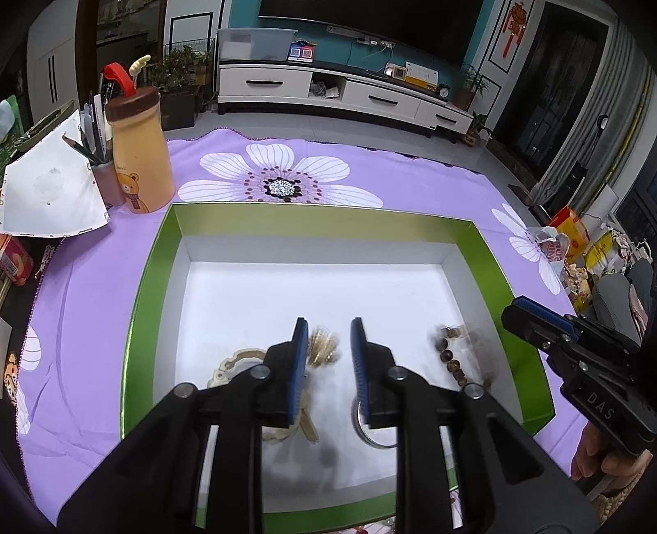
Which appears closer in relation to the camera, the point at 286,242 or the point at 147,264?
the point at 147,264

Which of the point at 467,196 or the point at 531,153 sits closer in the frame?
the point at 467,196

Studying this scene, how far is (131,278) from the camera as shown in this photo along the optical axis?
188 mm

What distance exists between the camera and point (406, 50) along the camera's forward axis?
1.429 m

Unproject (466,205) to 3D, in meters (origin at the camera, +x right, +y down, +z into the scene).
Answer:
(0.246, -0.098, 0.393)

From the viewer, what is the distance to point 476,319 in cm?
21.6

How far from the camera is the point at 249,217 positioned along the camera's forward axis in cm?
18.5

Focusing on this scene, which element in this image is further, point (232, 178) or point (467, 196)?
point (467, 196)

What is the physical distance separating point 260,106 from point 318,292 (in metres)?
1.700

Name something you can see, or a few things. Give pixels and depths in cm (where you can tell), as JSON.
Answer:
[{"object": "gold flower brooch", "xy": [322, 347], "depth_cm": 17.6}, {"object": "silver ring-shaped bangle", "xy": [374, 436]}, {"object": "pencil cup", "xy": [108, 181]}, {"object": "purple flower cloth", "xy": [411, 185], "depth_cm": 38.4}, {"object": "yellow bear bottle", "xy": [140, 164], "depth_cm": 19.8}, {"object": "green box", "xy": [156, 296], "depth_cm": 13.6}]

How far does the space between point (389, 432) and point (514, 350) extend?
12.6 centimetres

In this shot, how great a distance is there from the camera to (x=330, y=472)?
0.431 ft

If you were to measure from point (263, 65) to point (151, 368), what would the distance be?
1.689 m

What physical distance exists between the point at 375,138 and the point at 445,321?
163.0 centimetres

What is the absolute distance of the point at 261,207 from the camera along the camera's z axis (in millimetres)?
179

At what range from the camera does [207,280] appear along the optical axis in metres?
0.207

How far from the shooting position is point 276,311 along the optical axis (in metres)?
0.206

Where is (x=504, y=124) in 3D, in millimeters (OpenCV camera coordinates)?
(1975, -1525, 2004)
